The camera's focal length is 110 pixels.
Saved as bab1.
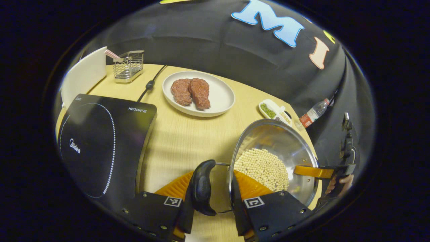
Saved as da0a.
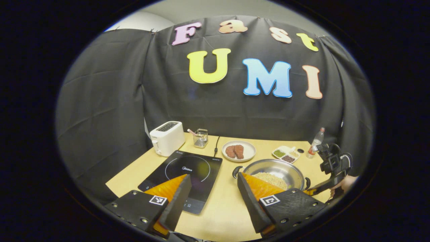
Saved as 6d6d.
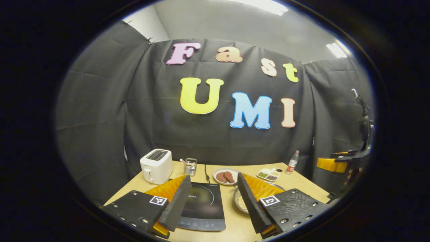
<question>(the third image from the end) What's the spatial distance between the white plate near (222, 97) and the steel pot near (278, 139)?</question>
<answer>227 millimetres</answer>
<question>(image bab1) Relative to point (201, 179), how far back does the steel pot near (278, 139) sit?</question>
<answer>147 millimetres</answer>
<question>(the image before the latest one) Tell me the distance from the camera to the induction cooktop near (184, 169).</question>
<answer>455 millimetres</answer>
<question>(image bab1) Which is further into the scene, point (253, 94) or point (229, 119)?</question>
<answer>point (253, 94)</answer>
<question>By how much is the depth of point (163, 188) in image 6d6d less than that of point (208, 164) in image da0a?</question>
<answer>409 millimetres</answer>
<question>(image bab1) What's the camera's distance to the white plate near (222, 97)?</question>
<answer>339 millimetres</answer>
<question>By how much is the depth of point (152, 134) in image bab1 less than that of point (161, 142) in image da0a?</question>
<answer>369 millimetres</answer>
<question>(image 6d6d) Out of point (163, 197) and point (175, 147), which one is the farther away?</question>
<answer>point (175, 147)</answer>
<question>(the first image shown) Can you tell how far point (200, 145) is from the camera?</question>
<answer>218 millimetres</answer>
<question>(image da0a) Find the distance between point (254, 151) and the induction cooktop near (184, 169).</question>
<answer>431 millimetres</answer>
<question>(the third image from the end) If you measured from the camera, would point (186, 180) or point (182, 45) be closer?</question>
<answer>point (186, 180)</answer>
